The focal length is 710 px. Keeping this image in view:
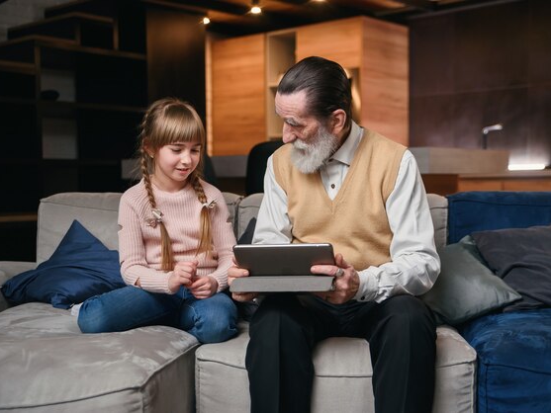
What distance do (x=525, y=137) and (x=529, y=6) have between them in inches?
44.5

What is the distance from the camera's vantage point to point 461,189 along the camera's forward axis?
4.86m

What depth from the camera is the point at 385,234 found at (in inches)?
78.7

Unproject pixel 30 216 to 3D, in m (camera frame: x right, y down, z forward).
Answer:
(-1.56, 0.07, 4.51)

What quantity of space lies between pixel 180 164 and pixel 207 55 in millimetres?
5084

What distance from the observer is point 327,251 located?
1.65m

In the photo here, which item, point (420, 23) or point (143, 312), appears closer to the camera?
point (143, 312)

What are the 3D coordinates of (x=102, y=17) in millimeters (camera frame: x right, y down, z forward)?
(-1244, -1362, 5097)

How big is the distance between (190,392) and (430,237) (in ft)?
2.59

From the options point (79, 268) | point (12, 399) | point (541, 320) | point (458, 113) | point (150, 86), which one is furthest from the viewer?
point (458, 113)

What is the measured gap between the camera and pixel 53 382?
1.67 meters

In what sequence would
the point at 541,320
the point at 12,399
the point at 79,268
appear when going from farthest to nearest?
the point at 79,268, the point at 541,320, the point at 12,399

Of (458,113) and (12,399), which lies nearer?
(12,399)

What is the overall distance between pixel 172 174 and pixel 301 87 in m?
0.52

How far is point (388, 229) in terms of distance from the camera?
2000 mm

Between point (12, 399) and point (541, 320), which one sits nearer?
point (12, 399)

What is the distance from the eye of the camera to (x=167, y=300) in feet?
7.07

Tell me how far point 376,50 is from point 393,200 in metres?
4.45

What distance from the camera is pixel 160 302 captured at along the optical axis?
2.13m

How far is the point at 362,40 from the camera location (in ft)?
19.6

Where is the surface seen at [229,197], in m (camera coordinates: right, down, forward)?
(-0.17, -0.04, 2.68)

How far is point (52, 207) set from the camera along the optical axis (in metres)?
2.81

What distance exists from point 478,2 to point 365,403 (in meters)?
5.29
